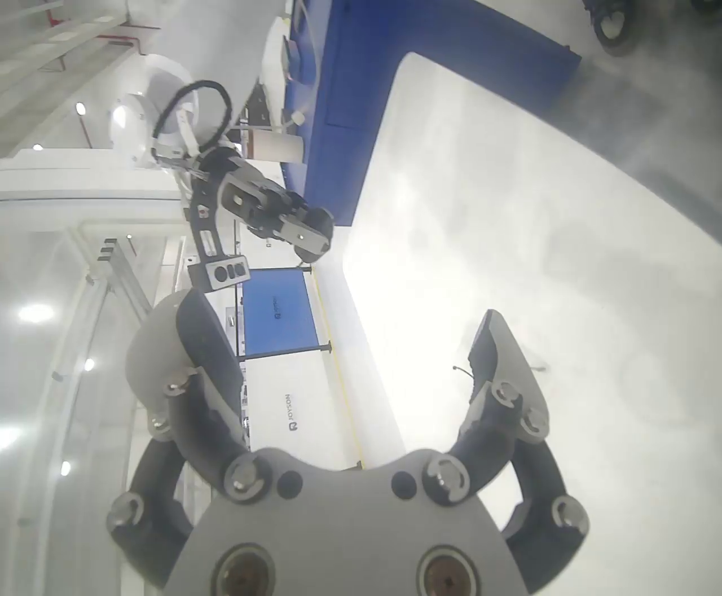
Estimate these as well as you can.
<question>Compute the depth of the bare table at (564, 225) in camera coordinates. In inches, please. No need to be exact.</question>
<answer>11in, roughly.</answer>
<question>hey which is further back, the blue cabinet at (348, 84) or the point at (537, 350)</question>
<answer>The blue cabinet at (348, 84) is further away.</answer>
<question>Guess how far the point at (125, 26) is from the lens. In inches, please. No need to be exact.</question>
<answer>It's about 199in away.</answer>
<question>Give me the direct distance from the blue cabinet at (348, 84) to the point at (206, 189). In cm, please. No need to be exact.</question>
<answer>~53cm</answer>
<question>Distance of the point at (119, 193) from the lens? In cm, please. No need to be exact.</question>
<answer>385cm from the camera.</answer>
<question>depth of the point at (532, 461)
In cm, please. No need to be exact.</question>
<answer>Estimated at 7cm.</answer>
